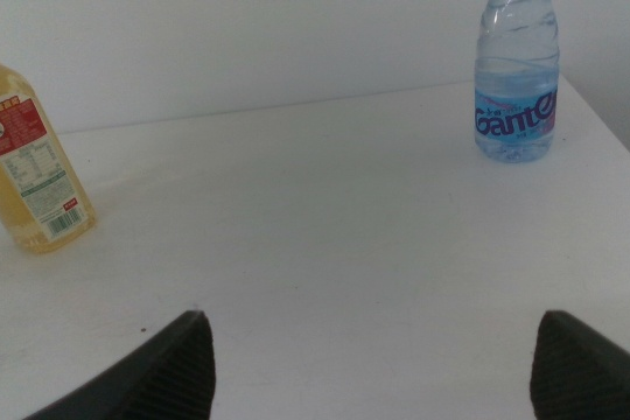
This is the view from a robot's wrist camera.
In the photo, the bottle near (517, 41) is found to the right of the gripper.
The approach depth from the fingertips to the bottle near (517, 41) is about 32 cm.
